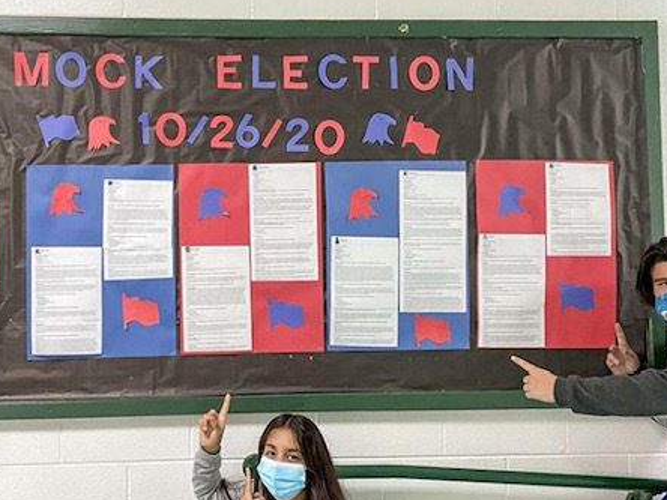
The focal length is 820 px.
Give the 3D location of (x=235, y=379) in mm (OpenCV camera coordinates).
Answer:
(-274, 359, 2255)

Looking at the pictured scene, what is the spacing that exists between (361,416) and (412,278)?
0.42m

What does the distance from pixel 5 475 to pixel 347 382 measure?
976mm

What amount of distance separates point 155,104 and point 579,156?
4.00ft

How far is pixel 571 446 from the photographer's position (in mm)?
2396

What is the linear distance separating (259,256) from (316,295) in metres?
0.19

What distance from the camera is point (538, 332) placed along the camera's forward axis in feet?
7.75

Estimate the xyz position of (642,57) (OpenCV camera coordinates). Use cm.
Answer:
(89, -56, 243)

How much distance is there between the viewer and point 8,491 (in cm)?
219

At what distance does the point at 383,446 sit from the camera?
2.32 meters

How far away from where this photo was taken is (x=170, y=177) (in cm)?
224

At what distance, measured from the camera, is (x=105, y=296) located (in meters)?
2.21

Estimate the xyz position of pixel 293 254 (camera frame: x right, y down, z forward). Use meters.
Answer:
(-0.11, 0.01, 2.28)

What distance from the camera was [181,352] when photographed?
2.24 metres

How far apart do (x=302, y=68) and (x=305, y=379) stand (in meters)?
0.88

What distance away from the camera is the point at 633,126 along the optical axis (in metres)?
2.43

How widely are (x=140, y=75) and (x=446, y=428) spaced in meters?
1.32

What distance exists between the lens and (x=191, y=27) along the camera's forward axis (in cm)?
226
